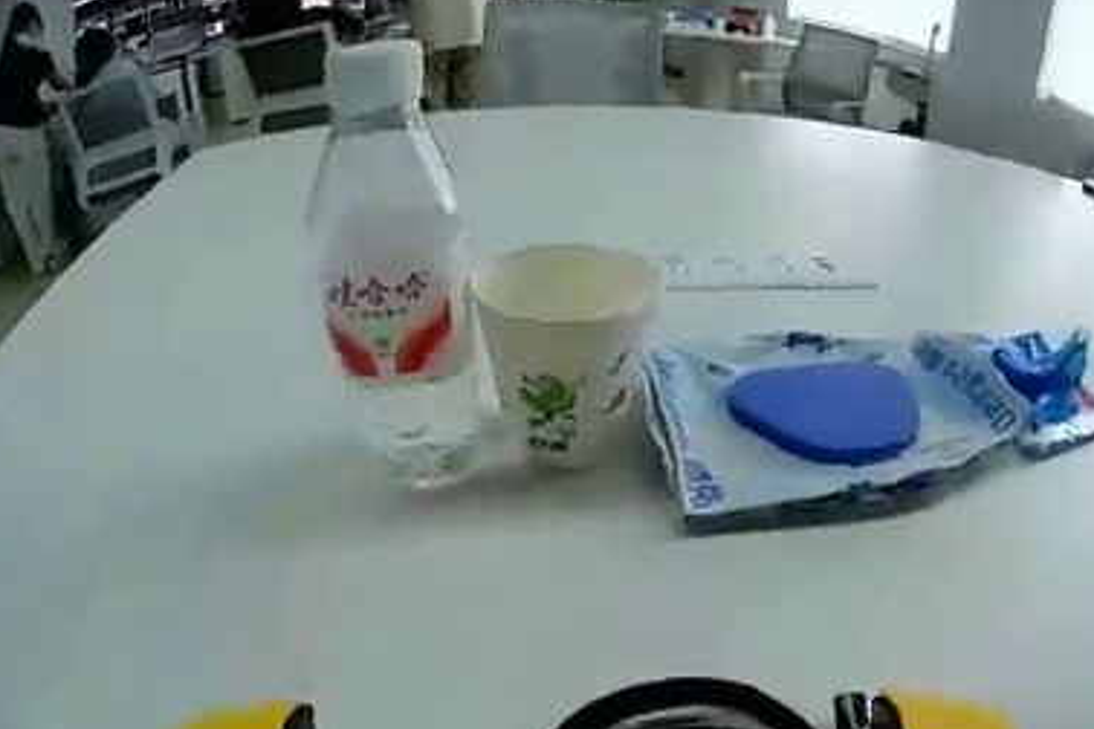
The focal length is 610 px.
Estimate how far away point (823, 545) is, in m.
0.241
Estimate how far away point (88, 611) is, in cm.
18.8
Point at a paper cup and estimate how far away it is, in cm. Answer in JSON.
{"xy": [565, 351], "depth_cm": 21.8}
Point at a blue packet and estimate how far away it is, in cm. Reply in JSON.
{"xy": [1043, 377], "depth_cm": 31.4}
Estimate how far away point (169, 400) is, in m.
0.292
